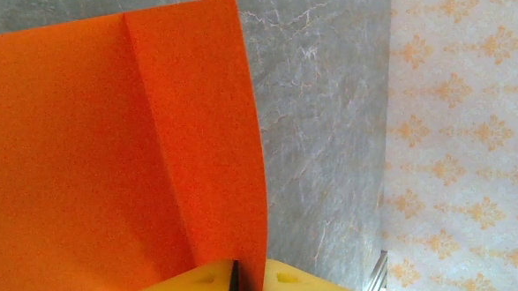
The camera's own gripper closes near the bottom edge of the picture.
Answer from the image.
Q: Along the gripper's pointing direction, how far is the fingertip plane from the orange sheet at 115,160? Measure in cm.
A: 3.7 centimeters.
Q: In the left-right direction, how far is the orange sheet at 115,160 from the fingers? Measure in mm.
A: Left: 47 millimeters.
